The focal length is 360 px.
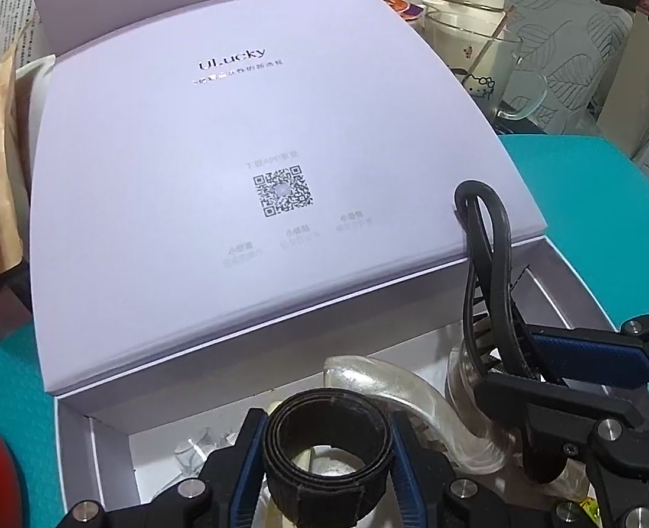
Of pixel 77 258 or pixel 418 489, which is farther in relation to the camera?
pixel 77 258

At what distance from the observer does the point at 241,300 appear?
118 millimetres

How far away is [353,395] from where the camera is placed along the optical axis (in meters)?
0.108

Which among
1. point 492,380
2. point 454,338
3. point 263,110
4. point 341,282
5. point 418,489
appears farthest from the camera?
point 454,338

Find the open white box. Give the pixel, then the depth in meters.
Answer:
(89, 457), 0.104 meters

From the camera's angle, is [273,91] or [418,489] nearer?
[418,489]

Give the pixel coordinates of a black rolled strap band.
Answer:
(328, 466)

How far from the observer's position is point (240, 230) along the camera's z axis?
12.7 centimetres

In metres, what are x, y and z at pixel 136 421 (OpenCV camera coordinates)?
(-0.083, 0.065, 0.132)

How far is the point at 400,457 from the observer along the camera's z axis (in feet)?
0.284

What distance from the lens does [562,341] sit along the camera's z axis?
3.91 inches

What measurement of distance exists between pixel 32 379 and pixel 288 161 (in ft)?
0.616

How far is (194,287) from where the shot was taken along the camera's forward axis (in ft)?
0.388

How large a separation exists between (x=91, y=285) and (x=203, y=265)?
45 millimetres

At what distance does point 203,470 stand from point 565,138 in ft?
1.272

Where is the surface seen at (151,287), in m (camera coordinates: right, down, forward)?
(-0.061, 0.007, 0.117)

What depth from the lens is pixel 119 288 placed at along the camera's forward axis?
0.116 metres

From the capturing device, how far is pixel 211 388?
13.3cm

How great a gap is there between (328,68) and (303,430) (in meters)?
0.161
